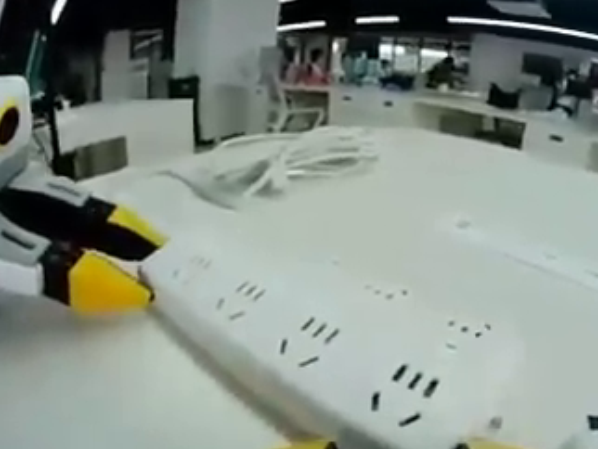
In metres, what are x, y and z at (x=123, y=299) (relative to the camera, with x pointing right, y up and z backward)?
(-0.104, -0.039, -0.211)

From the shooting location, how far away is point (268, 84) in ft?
10.842

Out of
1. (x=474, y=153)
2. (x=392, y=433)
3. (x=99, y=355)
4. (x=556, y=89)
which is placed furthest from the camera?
(x=556, y=89)

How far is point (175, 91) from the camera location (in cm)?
425.2

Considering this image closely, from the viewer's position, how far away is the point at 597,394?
0.132 m

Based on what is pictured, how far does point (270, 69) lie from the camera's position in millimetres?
3342

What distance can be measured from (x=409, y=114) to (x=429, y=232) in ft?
7.731

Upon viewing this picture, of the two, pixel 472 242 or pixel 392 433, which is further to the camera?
pixel 472 242

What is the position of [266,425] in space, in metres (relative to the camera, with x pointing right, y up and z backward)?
(-0.016, -0.079, -0.143)

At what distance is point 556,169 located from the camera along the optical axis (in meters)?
0.626

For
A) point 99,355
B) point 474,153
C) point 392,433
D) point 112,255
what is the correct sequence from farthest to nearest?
1. point 474,153
2. point 112,255
3. point 99,355
4. point 392,433

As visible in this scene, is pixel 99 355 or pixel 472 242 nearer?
pixel 99 355

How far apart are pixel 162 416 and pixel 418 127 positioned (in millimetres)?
2628

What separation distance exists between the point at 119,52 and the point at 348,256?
5.704m

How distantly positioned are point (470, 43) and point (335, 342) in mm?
5219

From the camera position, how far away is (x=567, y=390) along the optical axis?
138mm

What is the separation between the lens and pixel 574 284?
0.748 feet

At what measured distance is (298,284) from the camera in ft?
0.632

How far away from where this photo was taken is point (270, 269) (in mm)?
209

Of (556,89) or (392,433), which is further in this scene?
(556,89)

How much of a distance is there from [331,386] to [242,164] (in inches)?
13.69

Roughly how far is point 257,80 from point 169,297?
11.884 feet

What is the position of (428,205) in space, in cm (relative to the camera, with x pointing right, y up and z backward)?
(13.1, 2.2, -38.9)
